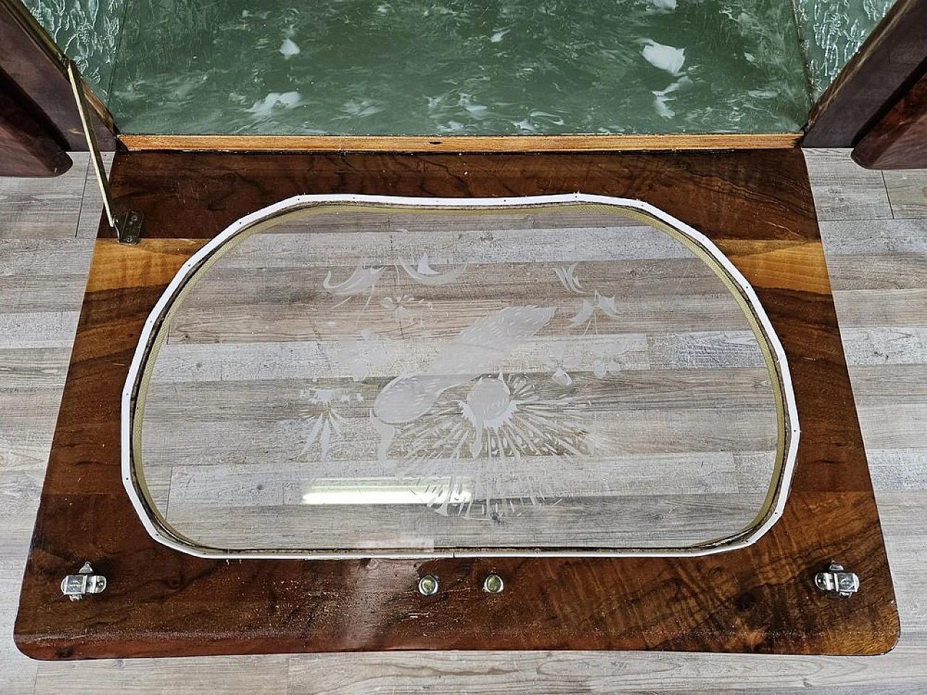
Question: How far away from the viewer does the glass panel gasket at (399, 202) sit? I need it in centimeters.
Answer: ~102.7 centimetres

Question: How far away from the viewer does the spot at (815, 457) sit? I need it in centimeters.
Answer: ~95.6 centimetres

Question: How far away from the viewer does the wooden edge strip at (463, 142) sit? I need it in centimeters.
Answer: ~104.5 centimetres

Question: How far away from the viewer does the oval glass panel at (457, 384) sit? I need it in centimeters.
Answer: ~97.8 centimetres

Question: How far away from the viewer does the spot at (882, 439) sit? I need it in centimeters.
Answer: ~108.1 centimetres

